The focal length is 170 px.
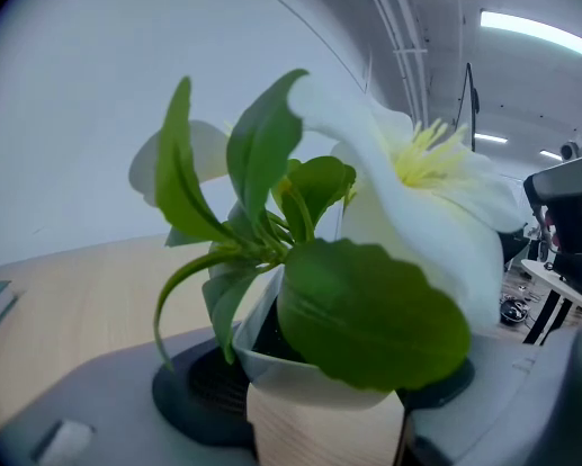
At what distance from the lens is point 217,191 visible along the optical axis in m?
0.683

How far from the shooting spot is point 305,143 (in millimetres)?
1004

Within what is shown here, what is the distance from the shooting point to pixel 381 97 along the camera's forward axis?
5.455 feet

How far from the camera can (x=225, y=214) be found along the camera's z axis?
2.366ft

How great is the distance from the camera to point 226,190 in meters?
0.711

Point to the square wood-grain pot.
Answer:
(327, 453)

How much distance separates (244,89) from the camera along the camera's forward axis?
2.090 ft

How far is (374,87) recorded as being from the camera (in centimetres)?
149.7
